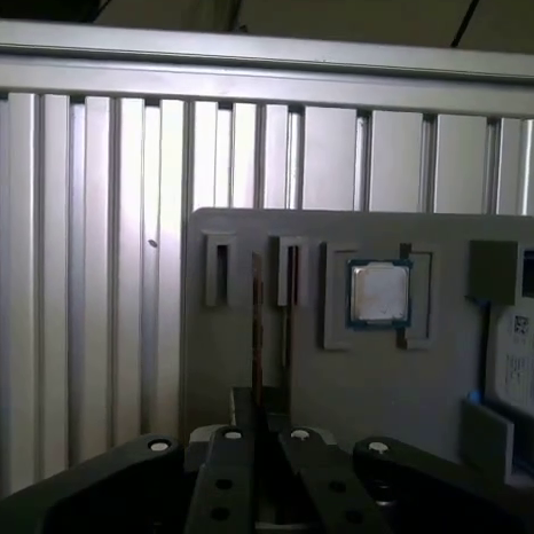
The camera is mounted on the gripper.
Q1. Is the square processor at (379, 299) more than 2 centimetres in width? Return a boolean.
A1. True

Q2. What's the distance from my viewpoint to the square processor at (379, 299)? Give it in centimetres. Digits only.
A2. 24.2

